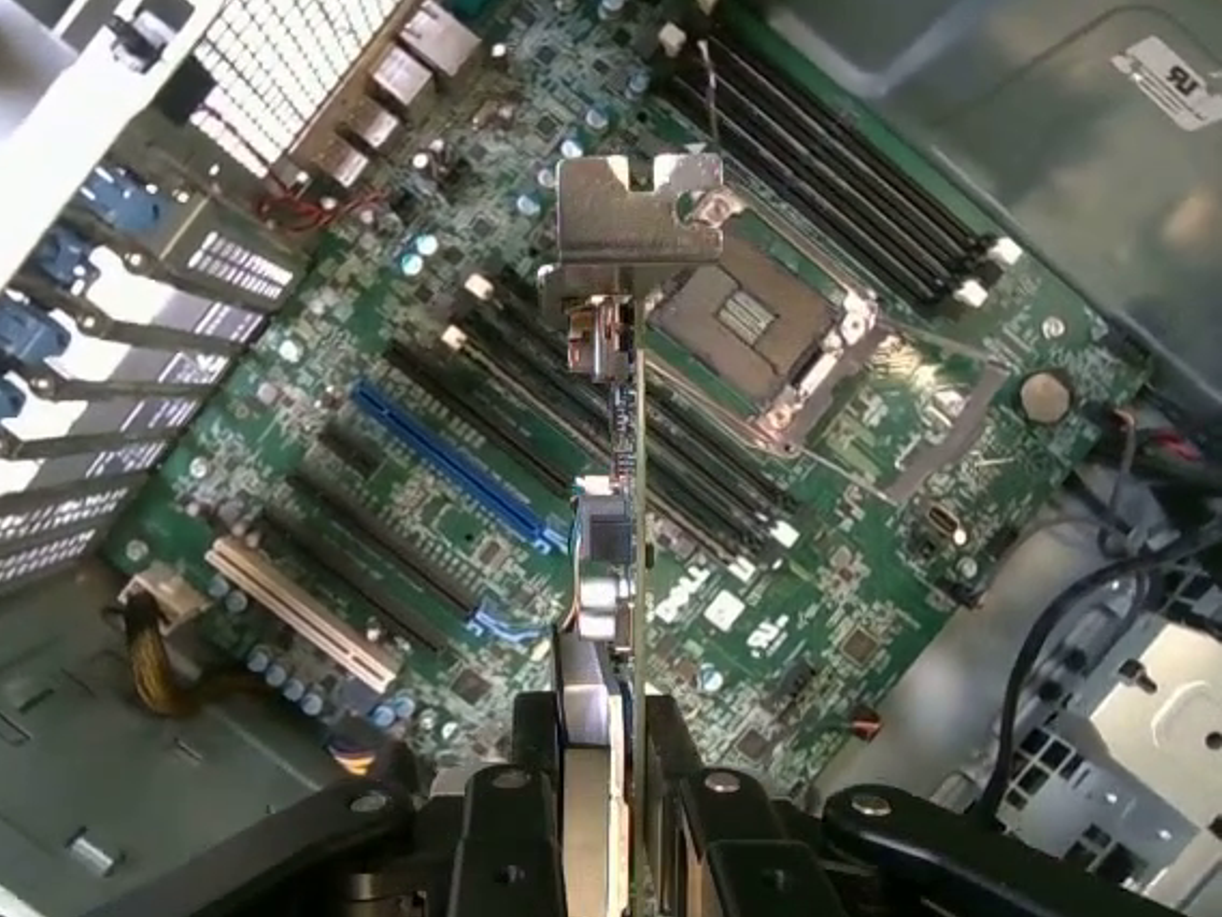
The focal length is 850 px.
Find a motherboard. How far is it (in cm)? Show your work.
Pixel: (881, 386)
Opposite edges: (330, 218), (913, 660)
Apparent size = √((913 - 330)² + (660 - 218)²) = 732 px
Actual size ≈ 28.8 cm
Depth = focal length × actual size / apparent size = 850 × 28.8 / 732 = 33.4 cm
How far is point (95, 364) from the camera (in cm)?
23.2
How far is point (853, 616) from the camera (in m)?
0.34
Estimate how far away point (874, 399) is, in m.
0.33
